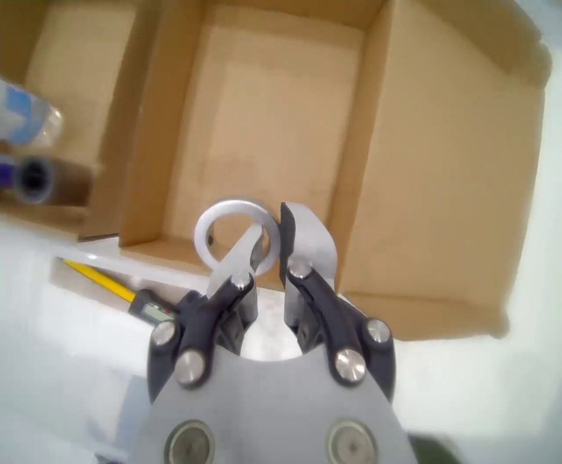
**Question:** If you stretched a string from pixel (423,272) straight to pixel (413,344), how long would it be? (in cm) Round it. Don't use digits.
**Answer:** thirteen centimetres

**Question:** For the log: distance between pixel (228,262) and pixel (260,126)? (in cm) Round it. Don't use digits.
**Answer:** twenty-one centimetres

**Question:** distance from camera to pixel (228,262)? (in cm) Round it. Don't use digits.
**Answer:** ten centimetres

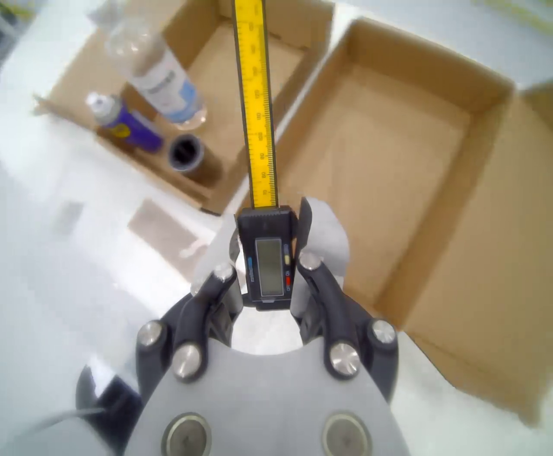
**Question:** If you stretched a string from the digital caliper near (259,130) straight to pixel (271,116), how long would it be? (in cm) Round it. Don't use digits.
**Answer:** one centimetre

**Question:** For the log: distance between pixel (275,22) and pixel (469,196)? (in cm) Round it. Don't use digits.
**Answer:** thirty-six centimetres

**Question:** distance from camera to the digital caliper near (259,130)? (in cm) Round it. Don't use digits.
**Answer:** ten centimetres

